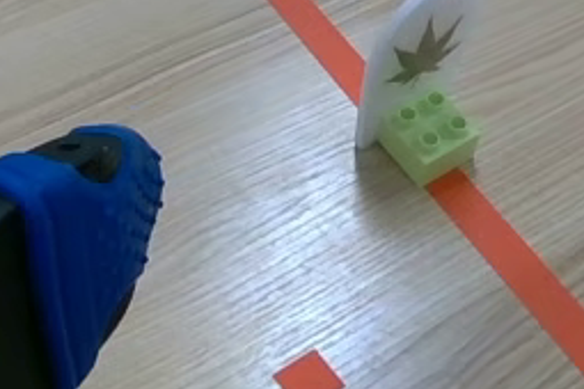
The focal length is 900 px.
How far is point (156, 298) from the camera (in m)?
0.367
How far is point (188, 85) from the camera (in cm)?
44.1
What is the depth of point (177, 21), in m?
0.469
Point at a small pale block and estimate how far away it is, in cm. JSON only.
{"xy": [427, 133], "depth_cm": 39.5}
